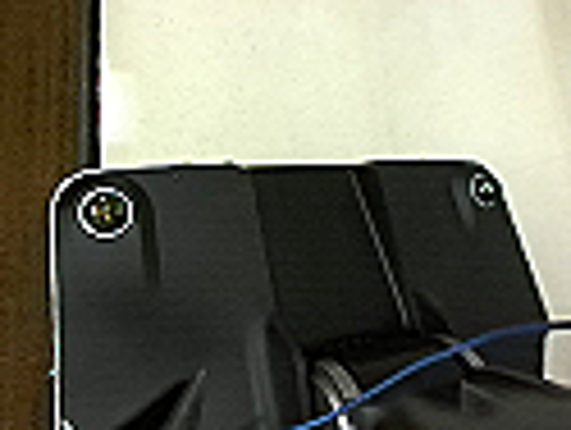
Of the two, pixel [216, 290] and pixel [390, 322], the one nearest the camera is pixel [216, 290].
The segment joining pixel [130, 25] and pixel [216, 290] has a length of 605 millimetres.
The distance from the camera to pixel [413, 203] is 595 millimetres.
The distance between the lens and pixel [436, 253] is 586 millimetres.
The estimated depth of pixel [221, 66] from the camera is 854 millimetres.
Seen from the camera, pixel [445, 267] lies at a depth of 587 millimetres.
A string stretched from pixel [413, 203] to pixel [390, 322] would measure 169 millimetres.
